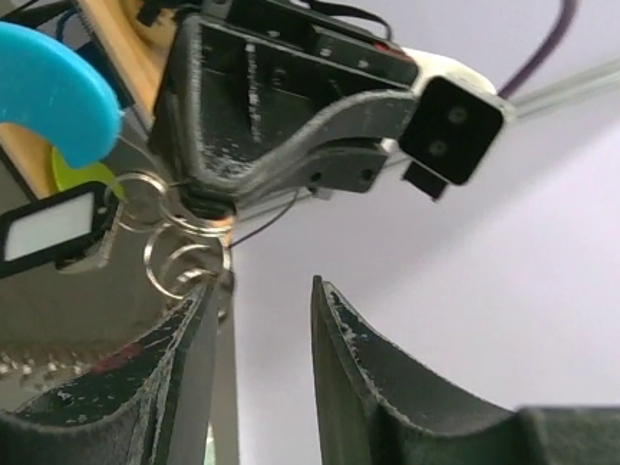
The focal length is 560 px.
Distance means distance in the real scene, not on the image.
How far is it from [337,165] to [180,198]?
3.69 inches

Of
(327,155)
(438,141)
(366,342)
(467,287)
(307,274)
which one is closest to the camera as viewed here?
(366,342)

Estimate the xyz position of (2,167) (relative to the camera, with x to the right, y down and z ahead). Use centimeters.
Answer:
(-31.2, -6.6, 54.9)

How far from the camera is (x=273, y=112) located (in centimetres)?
20.1

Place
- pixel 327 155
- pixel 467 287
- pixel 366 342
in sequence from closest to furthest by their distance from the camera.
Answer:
pixel 366 342, pixel 327 155, pixel 467 287

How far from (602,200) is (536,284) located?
0.529 feet

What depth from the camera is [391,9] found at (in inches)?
31.01

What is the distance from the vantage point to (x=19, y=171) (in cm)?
55.8

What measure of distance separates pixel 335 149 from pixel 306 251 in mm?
778

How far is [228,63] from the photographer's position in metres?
0.206

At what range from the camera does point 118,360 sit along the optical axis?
0.092 meters

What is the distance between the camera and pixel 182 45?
0.193m

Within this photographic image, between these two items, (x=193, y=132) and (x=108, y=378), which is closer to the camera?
(x=108, y=378)

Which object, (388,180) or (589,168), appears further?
(388,180)

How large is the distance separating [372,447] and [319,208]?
0.982m

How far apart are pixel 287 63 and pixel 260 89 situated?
15 millimetres

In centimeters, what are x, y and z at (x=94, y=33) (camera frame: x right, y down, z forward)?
(-19.5, -17.9, 49.1)

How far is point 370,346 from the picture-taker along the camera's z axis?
0.341ft

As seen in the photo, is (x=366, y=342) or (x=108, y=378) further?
(x=366, y=342)

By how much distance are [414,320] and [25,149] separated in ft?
1.894

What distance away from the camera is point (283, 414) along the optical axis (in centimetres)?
85.5

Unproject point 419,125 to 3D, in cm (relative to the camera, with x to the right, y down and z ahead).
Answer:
(5.2, -5.1, 27.0)

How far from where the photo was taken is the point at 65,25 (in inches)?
23.37
